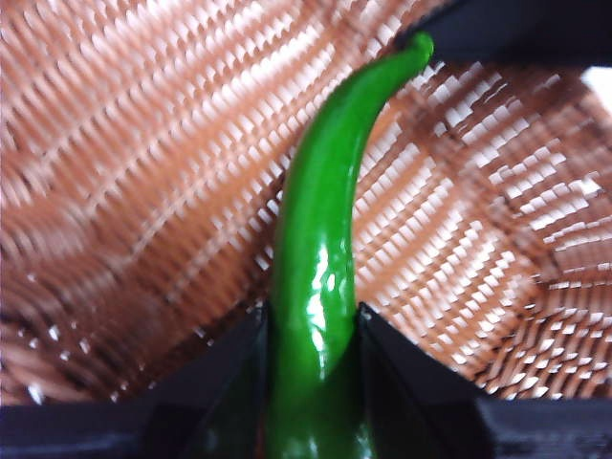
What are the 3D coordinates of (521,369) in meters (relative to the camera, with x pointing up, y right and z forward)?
(-0.059, 0.088, 0.184)

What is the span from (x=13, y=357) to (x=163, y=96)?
11.6 cm

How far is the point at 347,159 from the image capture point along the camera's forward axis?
13.8 cm

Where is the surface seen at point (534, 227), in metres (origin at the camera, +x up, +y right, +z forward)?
(0.001, 0.105, 0.208)

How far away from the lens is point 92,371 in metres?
0.122

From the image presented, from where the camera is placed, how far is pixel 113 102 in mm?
174

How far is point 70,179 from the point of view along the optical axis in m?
0.167

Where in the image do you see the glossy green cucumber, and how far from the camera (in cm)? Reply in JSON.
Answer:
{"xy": [319, 240], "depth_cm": 12.4}

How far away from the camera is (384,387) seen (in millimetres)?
100

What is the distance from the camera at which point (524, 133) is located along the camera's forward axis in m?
0.187

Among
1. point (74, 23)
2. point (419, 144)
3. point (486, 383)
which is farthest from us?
point (419, 144)

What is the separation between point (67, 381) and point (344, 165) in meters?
0.096

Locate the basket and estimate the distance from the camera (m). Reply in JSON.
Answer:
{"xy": [144, 172], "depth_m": 0.175}

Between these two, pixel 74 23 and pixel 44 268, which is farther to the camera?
pixel 74 23

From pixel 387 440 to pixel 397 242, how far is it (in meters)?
0.110

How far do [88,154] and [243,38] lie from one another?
0.079m

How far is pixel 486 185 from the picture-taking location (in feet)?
0.682

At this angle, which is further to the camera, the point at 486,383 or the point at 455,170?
the point at 455,170

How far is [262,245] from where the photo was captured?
0.182 metres
